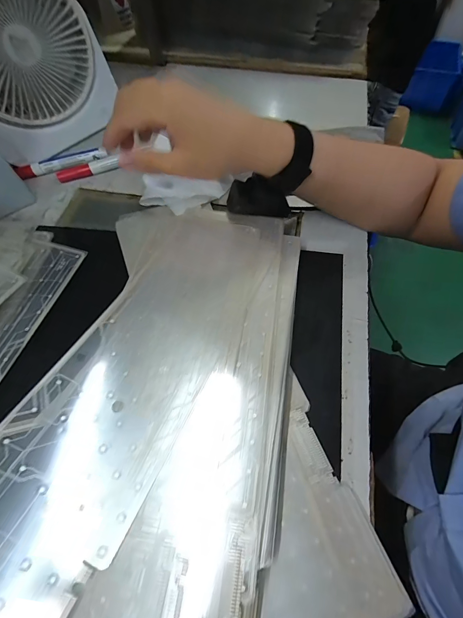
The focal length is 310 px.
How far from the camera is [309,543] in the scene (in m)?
0.224

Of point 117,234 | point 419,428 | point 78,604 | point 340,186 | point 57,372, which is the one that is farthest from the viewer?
point 419,428

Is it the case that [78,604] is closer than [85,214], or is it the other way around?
[78,604]

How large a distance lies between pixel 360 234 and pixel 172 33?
62.5cm

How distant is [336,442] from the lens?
0.254 m

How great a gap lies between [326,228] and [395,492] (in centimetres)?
33.9

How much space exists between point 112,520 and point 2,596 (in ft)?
0.204

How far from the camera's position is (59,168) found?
1.449ft

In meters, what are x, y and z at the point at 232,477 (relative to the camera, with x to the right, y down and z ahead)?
(0.003, 0.116, 0.224)

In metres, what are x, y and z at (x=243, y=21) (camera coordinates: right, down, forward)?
(0.024, -0.529, 0.538)

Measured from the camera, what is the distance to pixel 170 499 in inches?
8.81

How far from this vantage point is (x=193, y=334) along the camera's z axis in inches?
10.85

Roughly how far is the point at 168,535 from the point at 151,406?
83 millimetres

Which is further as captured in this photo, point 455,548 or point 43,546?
point 455,548

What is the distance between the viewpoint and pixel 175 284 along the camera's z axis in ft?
0.981

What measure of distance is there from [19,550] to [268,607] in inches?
6.28

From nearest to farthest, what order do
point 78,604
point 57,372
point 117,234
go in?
point 78,604, point 57,372, point 117,234

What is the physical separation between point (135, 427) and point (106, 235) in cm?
24.1

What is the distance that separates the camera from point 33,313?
0.323 metres

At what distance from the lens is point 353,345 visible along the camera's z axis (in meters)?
0.291

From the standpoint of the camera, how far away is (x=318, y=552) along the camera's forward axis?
0.221m

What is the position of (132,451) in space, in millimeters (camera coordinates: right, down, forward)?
(-69, 101, 239)

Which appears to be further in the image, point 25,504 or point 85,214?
point 85,214
